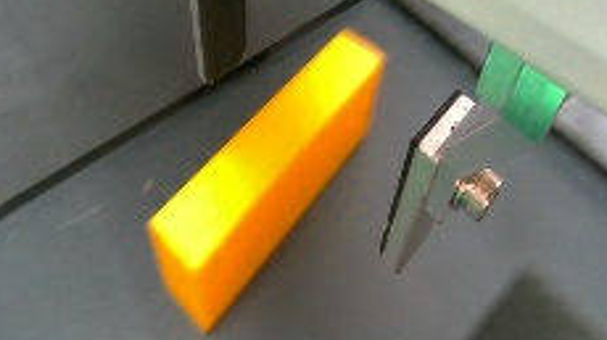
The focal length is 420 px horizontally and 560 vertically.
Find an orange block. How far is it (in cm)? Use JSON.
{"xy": [209, 238], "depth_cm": 18.2}
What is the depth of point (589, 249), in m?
0.25
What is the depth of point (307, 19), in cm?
32.9
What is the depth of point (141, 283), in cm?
22.8
